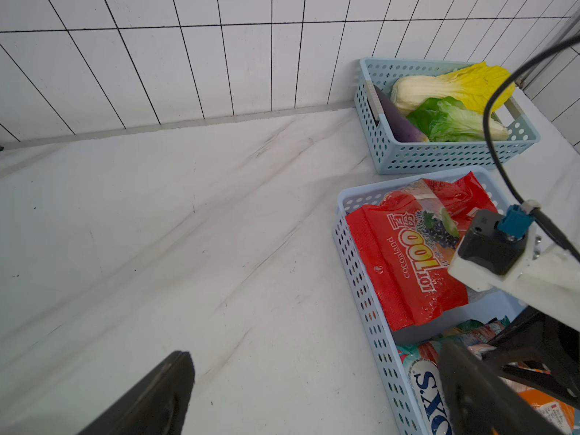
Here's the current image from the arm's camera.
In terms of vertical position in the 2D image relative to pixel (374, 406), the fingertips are further up.
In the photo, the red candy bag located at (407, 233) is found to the right of the gripper.
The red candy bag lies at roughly 25.5 centimeters from the camera.
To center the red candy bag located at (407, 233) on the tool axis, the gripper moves 10.9 centimeters right and 3.9 centimeters down.
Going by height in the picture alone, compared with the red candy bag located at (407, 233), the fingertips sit lower.
